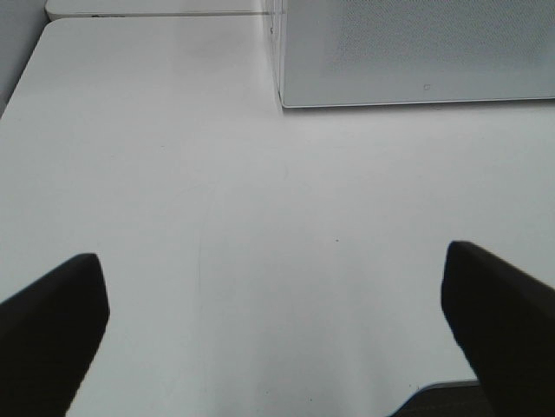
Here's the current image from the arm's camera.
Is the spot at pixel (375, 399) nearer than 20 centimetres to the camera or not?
no
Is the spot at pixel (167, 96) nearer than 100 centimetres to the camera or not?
yes
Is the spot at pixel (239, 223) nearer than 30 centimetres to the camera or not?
no
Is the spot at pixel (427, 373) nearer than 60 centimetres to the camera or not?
yes
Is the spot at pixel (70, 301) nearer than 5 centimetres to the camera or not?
no
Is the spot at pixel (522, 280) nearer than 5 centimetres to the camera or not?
no
